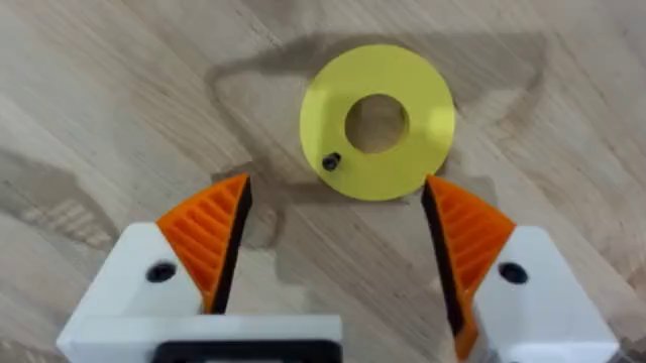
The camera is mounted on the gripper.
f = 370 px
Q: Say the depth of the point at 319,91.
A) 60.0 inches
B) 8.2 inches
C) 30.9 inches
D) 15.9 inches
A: B
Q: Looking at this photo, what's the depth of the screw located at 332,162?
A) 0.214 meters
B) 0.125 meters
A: A
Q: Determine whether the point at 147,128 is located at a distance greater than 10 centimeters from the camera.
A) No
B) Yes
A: B
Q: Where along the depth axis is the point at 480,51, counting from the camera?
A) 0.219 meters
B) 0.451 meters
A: A
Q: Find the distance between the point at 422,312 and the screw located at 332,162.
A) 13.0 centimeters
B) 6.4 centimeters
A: A
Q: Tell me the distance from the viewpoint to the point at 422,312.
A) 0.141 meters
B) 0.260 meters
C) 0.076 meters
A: B
